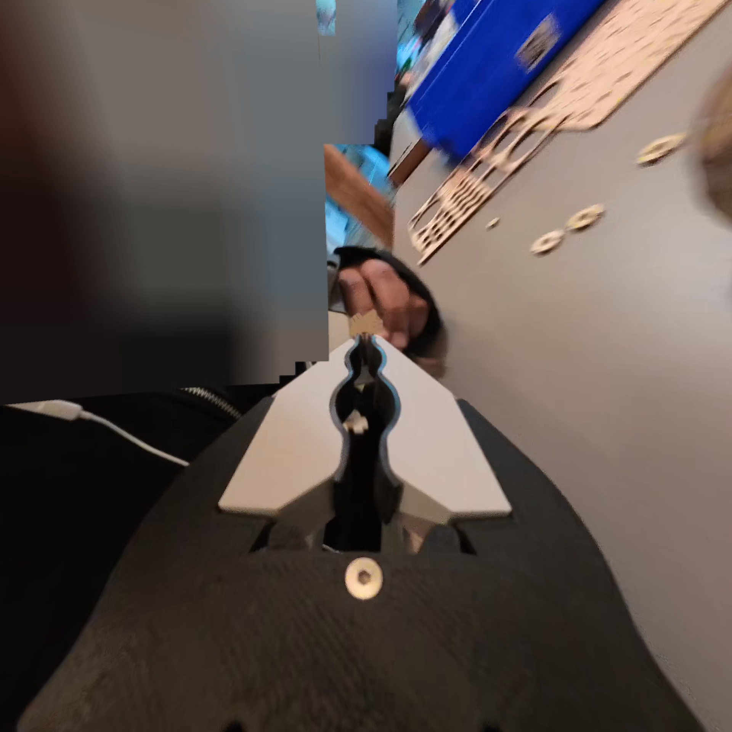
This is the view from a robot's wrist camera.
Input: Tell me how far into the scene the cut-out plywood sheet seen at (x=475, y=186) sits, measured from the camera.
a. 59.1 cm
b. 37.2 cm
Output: b. 37.2 cm
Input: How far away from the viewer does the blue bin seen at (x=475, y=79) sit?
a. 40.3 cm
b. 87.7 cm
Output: a. 40.3 cm
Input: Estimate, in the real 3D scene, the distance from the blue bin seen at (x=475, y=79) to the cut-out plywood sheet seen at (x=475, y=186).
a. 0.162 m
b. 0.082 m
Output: a. 0.162 m
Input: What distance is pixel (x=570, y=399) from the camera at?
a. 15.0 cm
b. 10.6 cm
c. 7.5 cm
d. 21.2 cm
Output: a. 15.0 cm
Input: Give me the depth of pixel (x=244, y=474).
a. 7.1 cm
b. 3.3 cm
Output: a. 7.1 cm
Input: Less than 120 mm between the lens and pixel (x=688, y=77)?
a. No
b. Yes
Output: a. No
